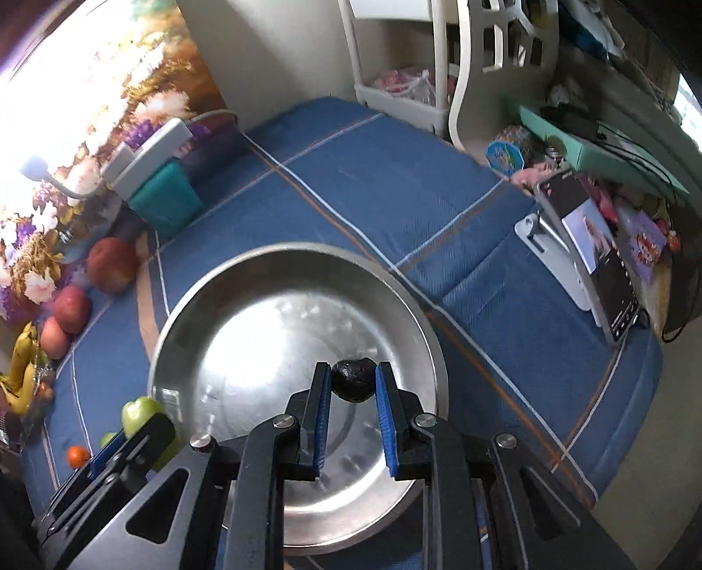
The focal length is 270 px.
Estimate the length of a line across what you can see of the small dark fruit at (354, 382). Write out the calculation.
True size ≈ 2.2 cm
Edge pixels: (354, 359), (354, 403)
Size in the image = 403 − 359 = 44 px
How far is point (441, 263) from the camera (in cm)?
22.0
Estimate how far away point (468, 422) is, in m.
0.163
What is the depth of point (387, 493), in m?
0.136
